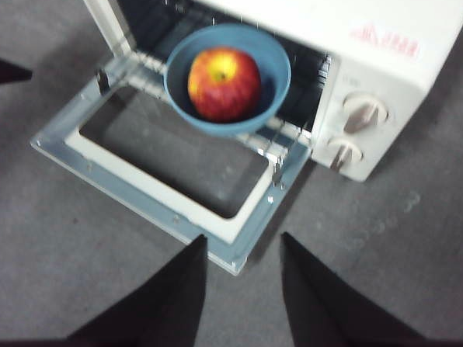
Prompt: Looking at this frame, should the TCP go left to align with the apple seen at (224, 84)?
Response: Yes

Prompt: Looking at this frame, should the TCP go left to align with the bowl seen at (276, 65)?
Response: No

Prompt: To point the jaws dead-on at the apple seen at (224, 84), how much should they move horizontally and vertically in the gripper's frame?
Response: 0.7 in left and 0.8 in up

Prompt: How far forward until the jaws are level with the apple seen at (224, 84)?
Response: 8.9 in

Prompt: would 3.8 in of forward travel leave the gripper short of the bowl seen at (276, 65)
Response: Yes

